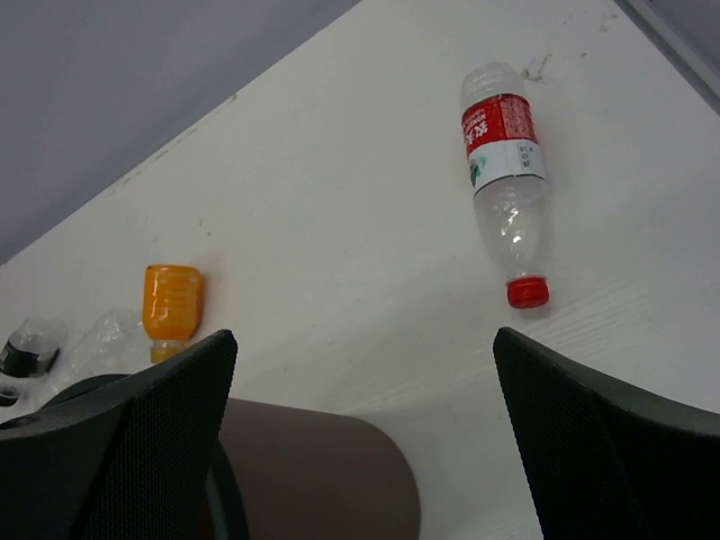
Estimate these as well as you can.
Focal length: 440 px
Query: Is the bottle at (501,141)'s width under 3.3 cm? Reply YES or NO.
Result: NO
